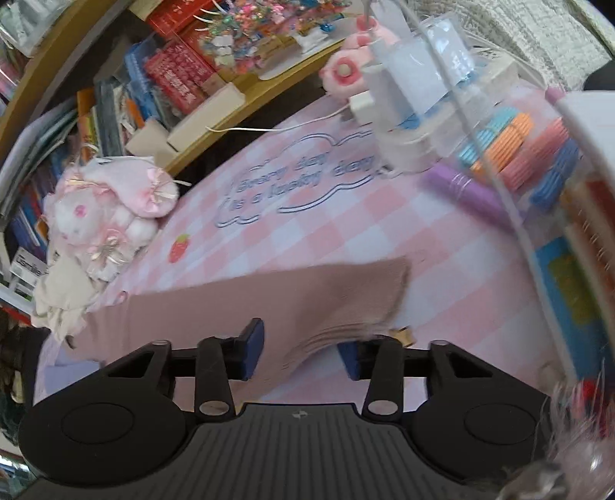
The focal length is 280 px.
nearer item, the spot at pixel (268, 137) vs the mauve sleeve at (269, 300) - the mauve sleeve at (269, 300)
extra camera distance the spot at pixel (228, 157) compared to the spot at pixel (516, 365) - 0.285 m
range to the spot at pixel (352, 186) - 0.224 m
the mauve sleeve at (269, 300)–the spot at pixel (228, 157) distance - 0.268 m
estimated depth of the spot at pixel (179, 77) - 0.331 m
the spot at pixel (434, 77) depth from viewpoint - 0.150 m
